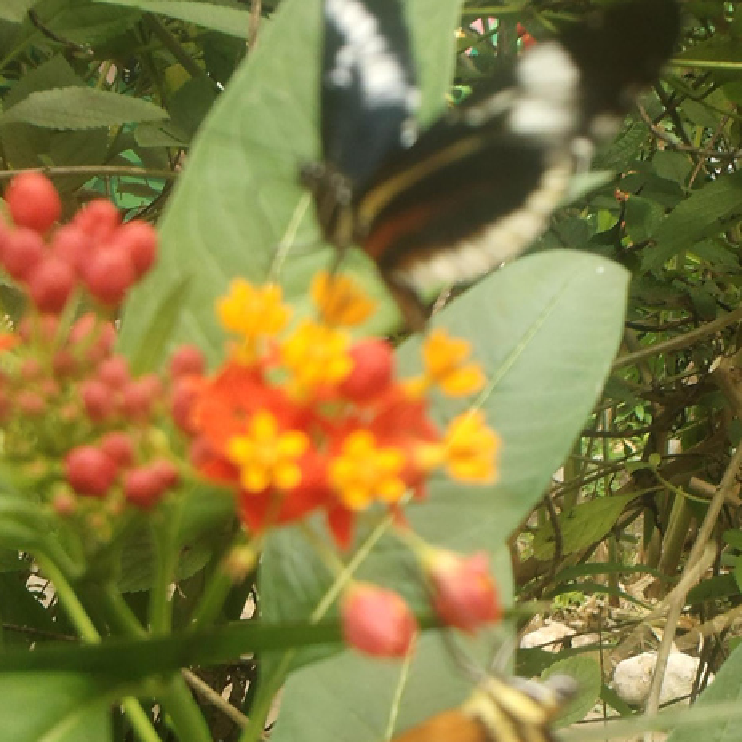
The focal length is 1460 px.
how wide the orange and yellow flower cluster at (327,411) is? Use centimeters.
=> approx. 4.4 cm
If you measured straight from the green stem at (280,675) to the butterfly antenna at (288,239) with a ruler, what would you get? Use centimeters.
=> approx. 7.0 cm
